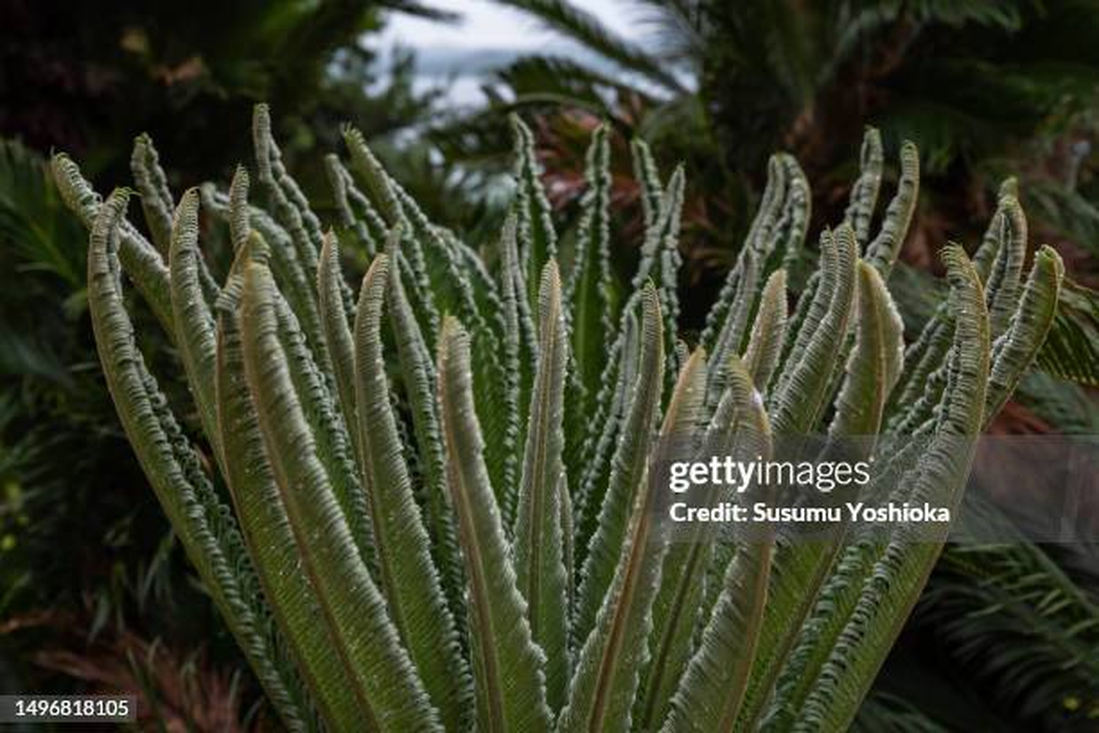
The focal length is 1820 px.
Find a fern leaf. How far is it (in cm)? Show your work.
Pixel: (545, 494)
Opposite edges: (548, 703), (552, 261)
Size in pixels = √((552 − 548)² + (703 − 261)²) = 442 px
True size ≈ 34.0 cm
Depth = focal length × true size ÷ size in pixels = 1820 × 34.0 ÷ 442 = 140.0 cm
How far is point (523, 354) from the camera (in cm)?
176.2
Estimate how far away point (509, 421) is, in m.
1.756
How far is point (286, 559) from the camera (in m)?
1.344
